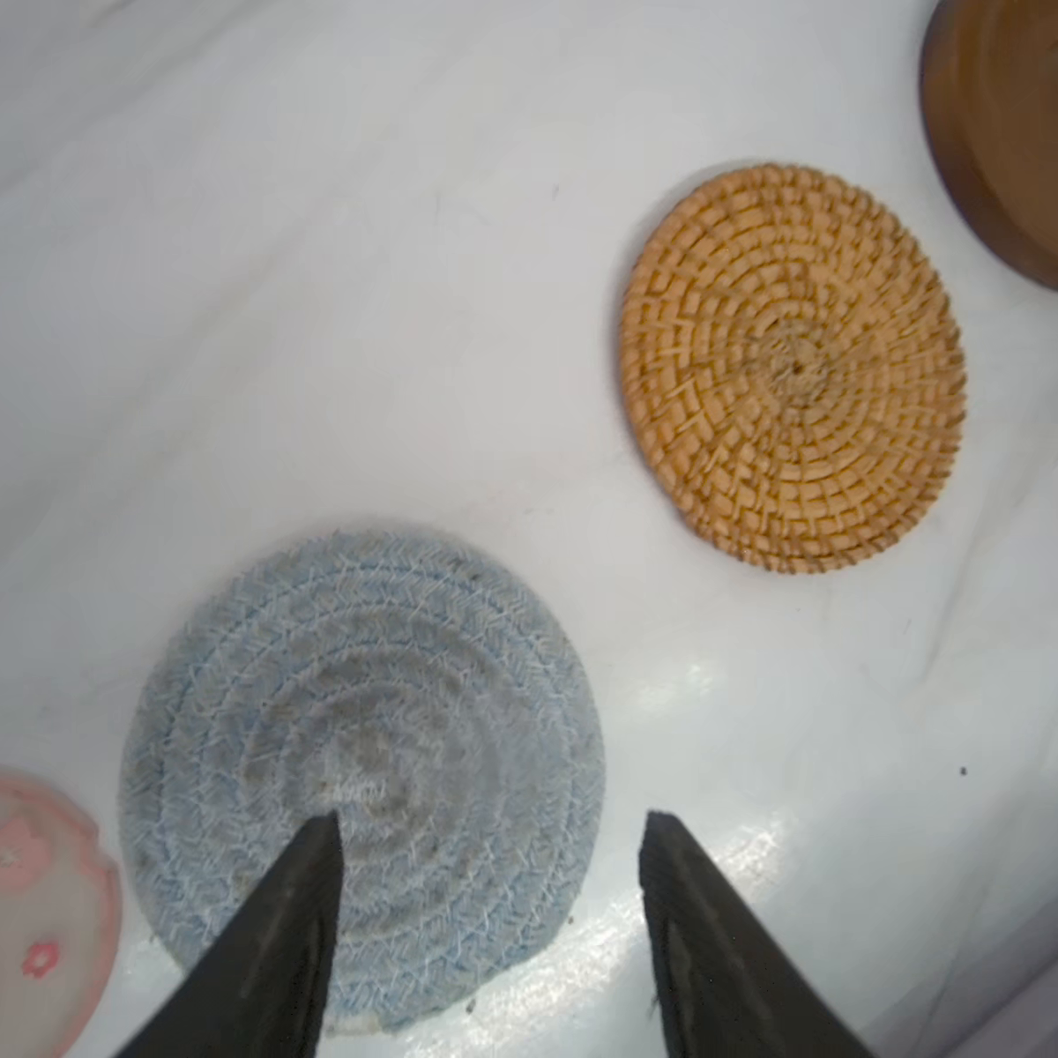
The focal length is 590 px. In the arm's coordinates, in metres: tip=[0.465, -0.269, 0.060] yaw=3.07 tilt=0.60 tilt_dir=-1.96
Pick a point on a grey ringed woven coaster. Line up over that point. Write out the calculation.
Grey ringed woven coaster: pixel (362, 724)
Going straight down, the gripper lands at: (456, 764)
Offset right in the image ≈ -0.021 m
Offset up in the image ≈ 0.011 m
Image right, in the arm's axes = (cos(yaw), sin(yaw)) = (cos(3.07), sin(3.07)) = (-0.997, 0.072)
Image up, in the arm's axes = (-sin(yaw), cos(yaw)) = (-0.072, -0.997)
Move = offset right × image right + offset up × image up = -0.021 × (-0.997, 0.072) + 0.011 × (-0.072, -0.997) = (0.020, -0.012) m
Goal = tip + move = (0.465, -0.269) + (0.020, -0.012) = (0.485, -0.281) m
Distance to move = √(0.020² + (-0.012)²) = 0.023 m
Lined up before moving (within 0.02 m)? 0.023 ≥ 0.02, so no
